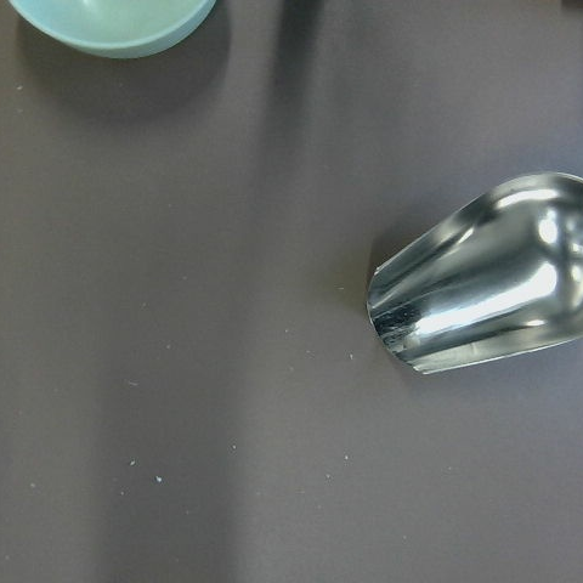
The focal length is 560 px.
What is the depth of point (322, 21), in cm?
36.2
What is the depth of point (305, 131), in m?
0.360
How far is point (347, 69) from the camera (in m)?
0.361
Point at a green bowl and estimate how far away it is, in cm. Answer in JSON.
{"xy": [117, 29], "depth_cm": 35.3}
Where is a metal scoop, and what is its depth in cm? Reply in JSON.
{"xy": [526, 270], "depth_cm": 33.9}
